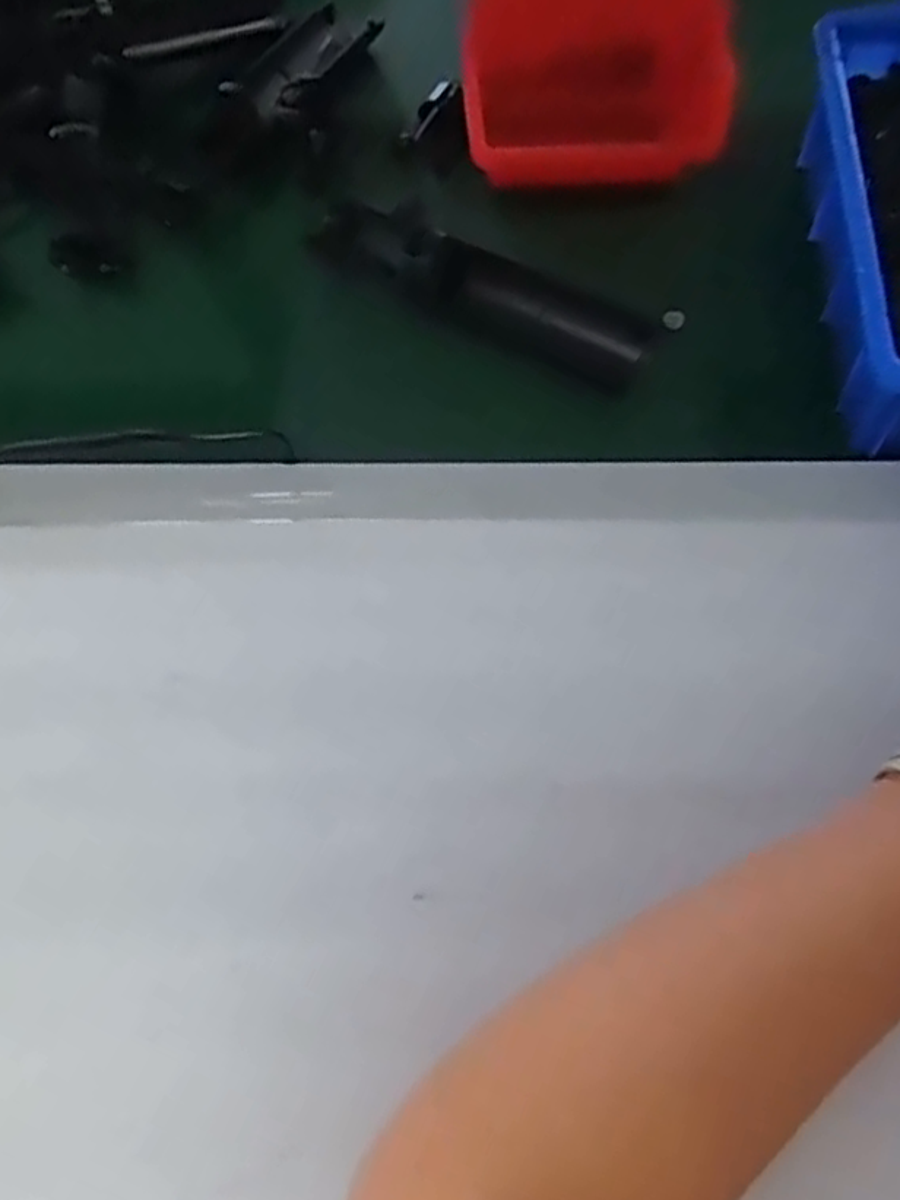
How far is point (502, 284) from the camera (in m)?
0.42
